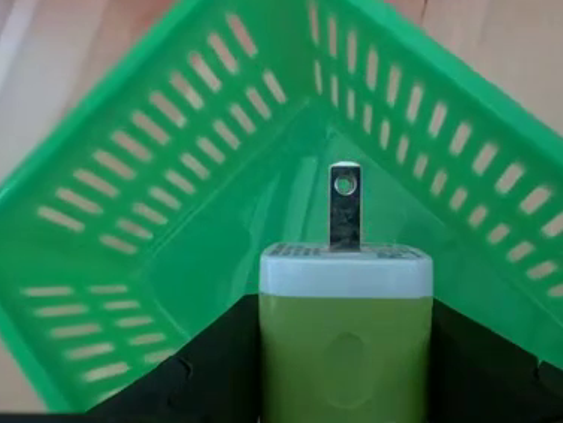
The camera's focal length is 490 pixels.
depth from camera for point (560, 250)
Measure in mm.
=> Approx. 108 millimetres.
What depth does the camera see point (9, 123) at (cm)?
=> Approx. 19.2 centimetres.
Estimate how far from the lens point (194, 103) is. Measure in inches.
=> Approx. 5.3 inches.
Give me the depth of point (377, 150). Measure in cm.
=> Approx. 14.6 centimetres.
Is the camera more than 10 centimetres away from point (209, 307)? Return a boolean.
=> True
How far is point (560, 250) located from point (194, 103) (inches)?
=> Approx. 3.9 inches.
